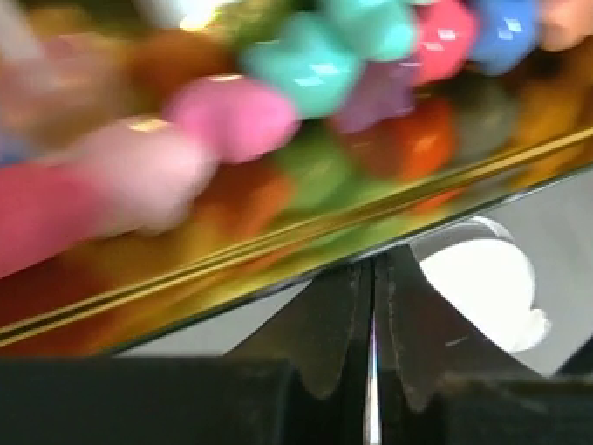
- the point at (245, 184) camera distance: 5 inches
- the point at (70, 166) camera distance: 5 inches
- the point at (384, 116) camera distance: 6 inches
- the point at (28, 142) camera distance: 5 inches
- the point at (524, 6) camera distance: 6 inches
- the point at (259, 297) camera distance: 5 inches
